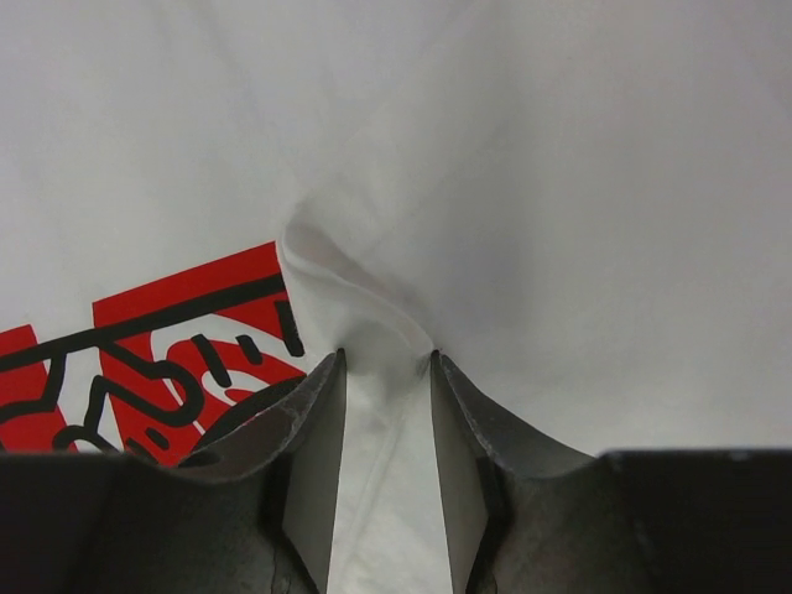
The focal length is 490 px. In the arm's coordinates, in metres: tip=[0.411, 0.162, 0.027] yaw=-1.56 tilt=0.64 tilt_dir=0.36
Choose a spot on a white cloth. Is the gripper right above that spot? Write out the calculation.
White cloth: pixel (535, 188)
Spot straight below the gripper: (397, 349)
Error right in the image: about 0.041 m
Error up in the image: about 0.053 m
Image right, in the arm's axes = (cos(yaw), sin(yaw)) = (cos(-1.56), sin(-1.56)) = (0.011, -1.000)
Image up, in the arm's axes = (-sin(yaw), cos(yaw)) = (1.000, 0.011)
Move = error right * image right + error up * image up = 0.041 * (0.011, -1.000) + 0.053 * (1.000, 0.011) = (0.053, -0.040) m
Target = tip + move = (0.411, 0.162) + (0.053, -0.040) = (0.464, 0.122) m
Distance to move = sqrt(0.053^2 + (-0.040)^2) = 0.066 m
Lined up (within 0.02 m)? 0.066 >= 0.02, so no
